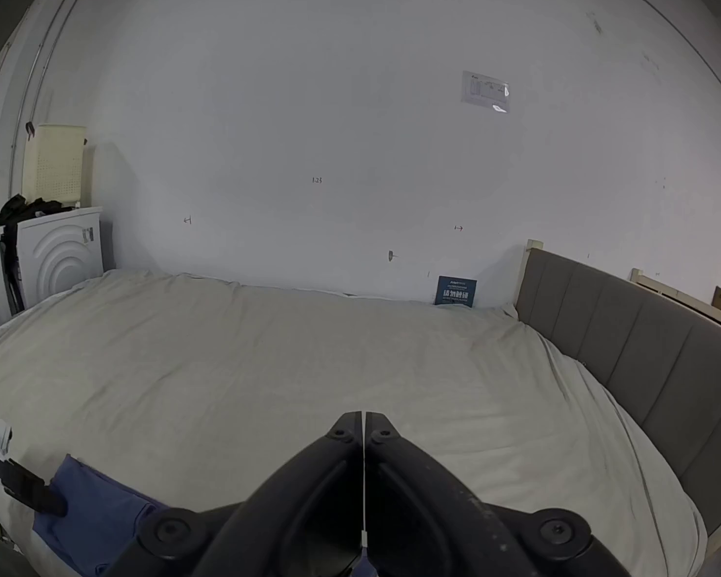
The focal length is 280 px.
- proximity winner pixel column 301, row 253 vs pixel column 571, row 393: pixel column 571, row 393
- shallower of pixel column 171, row 258 and pixel column 558, row 437: pixel column 558, row 437
- depth at pixel column 514, row 202: 104.4 centimeters
- nearest to cam (pixel column 340, row 92|pixel column 150, row 196): pixel column 340, row 92
- 3D dist pixel column 150, row 196 to pixel column 301, row 253: 89.5 centimeters
- Euclidean distance pixel column 558, row 437 to pixel column 514, row 202: 97.1 centimeters
- straight-line distance pixel column 171, row 258 to pixel column 340, row 92: 110.7 centimeters
